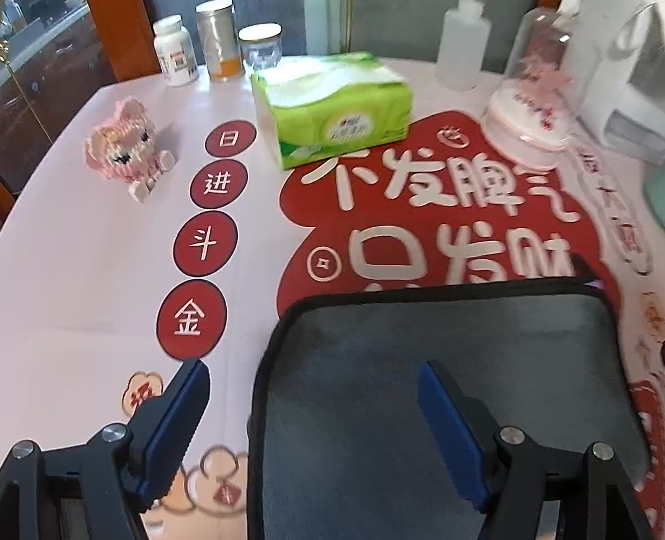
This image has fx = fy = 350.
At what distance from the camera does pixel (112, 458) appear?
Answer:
6 cm
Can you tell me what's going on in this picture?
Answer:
Two black and blue grippers reach over a table with a dark grey mat and a pale cover printed with red and white Chinese lettering, with a pink figurine, a tissue pack and several bottles and jars around it.
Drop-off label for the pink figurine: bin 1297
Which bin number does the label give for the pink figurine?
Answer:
Bin 1297
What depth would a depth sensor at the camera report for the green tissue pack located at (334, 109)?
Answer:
27 cm
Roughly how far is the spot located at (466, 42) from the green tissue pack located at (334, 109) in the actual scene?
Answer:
24 cm
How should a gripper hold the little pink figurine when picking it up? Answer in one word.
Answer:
Gently
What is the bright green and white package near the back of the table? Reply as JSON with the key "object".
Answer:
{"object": "pack of tissues"}
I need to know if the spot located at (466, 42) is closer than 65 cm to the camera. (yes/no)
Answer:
yes
